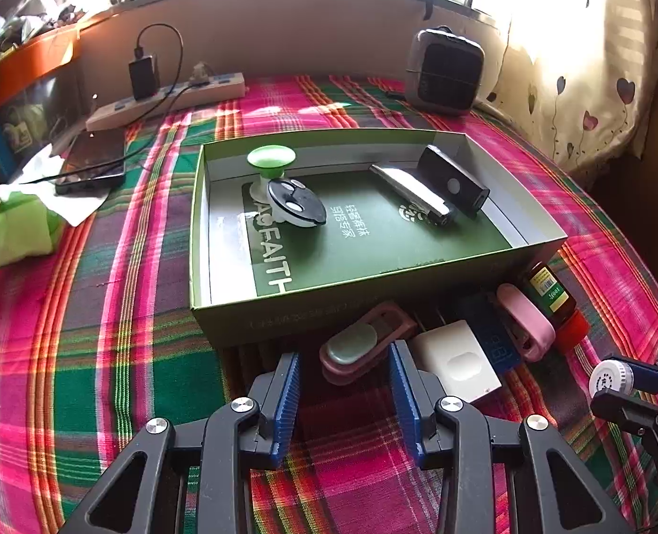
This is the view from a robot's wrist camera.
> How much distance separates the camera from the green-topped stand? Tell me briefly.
0.185 m from the camera.
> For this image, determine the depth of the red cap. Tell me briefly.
Estimated at 0.124 m.
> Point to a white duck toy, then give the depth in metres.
I'd need a view that shows the white duck toy, and this one doesn't.
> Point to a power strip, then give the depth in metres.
(169, 101), 0.322 m
